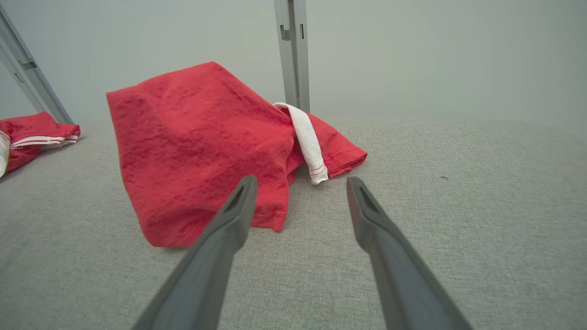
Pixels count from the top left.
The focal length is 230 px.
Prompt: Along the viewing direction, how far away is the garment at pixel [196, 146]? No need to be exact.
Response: 18 centimetres.

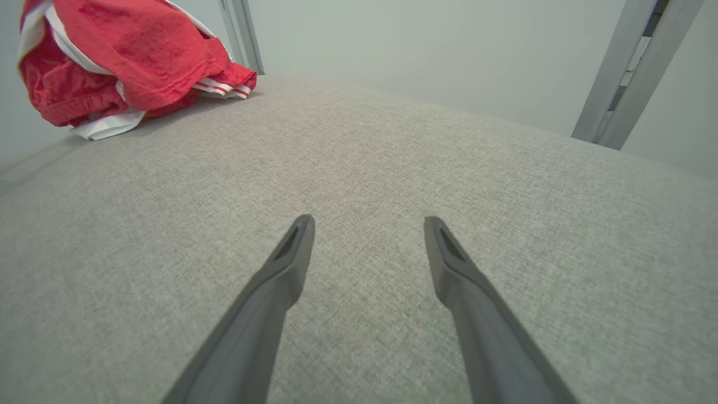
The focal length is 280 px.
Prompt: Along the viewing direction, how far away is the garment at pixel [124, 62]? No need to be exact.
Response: 25 centimetres.

